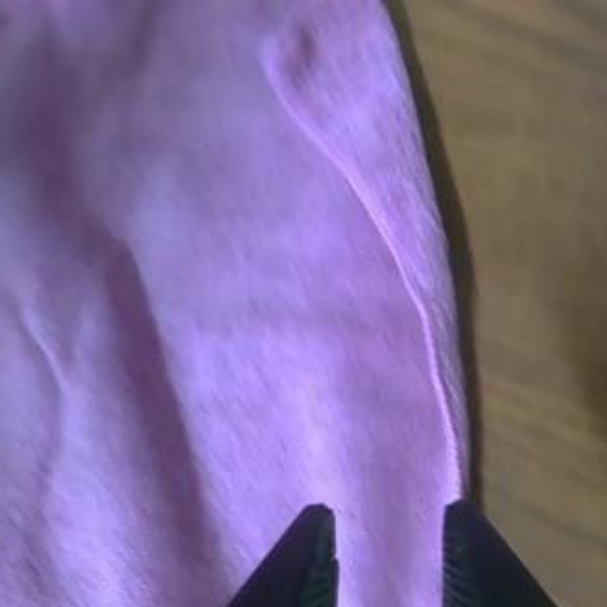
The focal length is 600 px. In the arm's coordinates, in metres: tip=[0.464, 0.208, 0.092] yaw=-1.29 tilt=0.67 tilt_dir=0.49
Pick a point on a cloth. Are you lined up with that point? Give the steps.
Cloth: pixel (126, 333)
Spot straight below the gripper: (434, 508)
Error right in the image ≈ -0.113 m
Error up in the image ≈ 0.060 m
Image right, in the arm's axes = (cos(yaw), sin(yaw)) = (cos(-1.29), sin(-1.29)) = (0.277, -0.961)
Image up, in the arm's axes = (-sin(yaw), cos(yaw)) = (0.961, 0.277)
Move = error right * image right + error up * image up = -0.113 * (0.277, -0.961) + 0.060 * (0.961, 0.277) = (0.026, 0.125) m
New position = tip + move = (0.464, 0.208) + (0.026, 0.125) = (0.490, 0.333) m
Distance to move = sqrt(0.026^2 + 0.125^2) = 0.128 m
Lined up (within 0.02 m)? 0.128 >= 0.02, so no
